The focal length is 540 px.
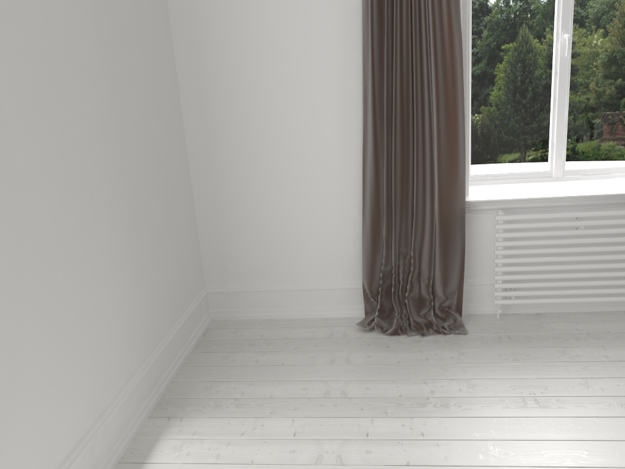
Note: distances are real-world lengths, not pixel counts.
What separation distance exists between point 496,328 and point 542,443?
3.14 ft

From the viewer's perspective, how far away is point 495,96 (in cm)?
311

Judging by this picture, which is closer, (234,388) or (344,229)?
(234,388)

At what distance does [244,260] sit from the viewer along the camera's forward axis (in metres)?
3.16

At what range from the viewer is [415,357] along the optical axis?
266cm

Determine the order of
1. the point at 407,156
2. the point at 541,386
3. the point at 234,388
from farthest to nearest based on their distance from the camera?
the point at 407,156 > the point at 234,388 > the point at 541,386

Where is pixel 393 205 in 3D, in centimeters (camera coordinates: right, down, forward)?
(43, -15, 284)

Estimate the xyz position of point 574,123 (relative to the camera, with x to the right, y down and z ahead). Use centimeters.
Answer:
(150, -64, 311)

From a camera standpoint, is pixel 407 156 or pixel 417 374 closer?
pixel 417 374

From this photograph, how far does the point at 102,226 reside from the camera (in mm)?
2058

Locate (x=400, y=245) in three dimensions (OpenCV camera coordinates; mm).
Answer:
(478, 58, 2934)

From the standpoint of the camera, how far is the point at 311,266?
3.13m

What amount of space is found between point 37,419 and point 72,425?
0.67ft

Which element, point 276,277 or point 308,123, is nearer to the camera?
point 308,123

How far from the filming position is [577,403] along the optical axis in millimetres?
2197

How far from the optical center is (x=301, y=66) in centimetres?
283

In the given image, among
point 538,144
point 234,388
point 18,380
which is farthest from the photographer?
point 538,144

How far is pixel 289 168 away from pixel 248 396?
1232 mm

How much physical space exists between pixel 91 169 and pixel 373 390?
149cm

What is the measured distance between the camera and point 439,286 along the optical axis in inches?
115

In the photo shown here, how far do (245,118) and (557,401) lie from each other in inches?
79.8

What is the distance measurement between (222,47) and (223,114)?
0.34 meters

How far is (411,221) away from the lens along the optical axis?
290 cm
